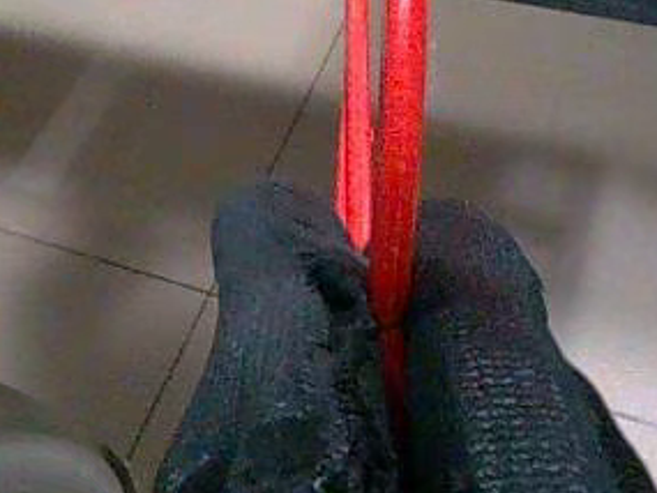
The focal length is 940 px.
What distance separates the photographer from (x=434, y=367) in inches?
2.68

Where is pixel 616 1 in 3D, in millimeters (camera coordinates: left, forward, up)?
(-78, 251, 67)

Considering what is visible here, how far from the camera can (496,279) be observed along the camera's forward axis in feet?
0.245

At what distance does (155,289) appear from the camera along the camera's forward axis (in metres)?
1.022

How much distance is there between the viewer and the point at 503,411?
0.063 meters

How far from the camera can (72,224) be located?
42.67 inches

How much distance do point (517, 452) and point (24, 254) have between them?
1067 mm

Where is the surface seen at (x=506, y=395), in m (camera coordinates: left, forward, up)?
(-0.012, 0.064, -0.010)

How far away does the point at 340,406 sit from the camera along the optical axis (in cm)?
6.3

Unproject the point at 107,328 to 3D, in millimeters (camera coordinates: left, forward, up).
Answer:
(237, 999, -86)

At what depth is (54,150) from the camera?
1149 mm

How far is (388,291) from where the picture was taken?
73 millimetres

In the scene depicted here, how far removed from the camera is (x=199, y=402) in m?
0.068
